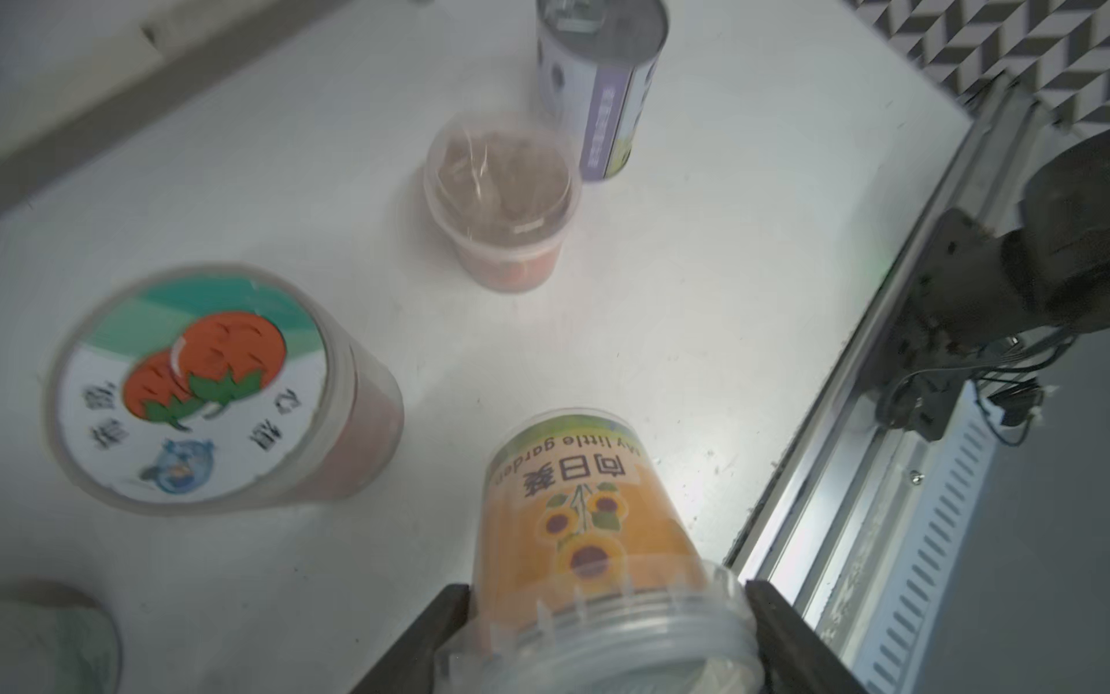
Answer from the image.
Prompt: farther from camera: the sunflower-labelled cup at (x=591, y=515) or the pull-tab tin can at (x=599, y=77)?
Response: The pull-tab tin can

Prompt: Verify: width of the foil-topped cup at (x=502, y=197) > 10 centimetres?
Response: No

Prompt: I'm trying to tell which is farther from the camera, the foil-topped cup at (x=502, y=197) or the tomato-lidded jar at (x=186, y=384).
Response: The foil-topped cup

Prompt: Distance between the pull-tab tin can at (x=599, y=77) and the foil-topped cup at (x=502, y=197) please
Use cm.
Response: ~8.6 centimetres

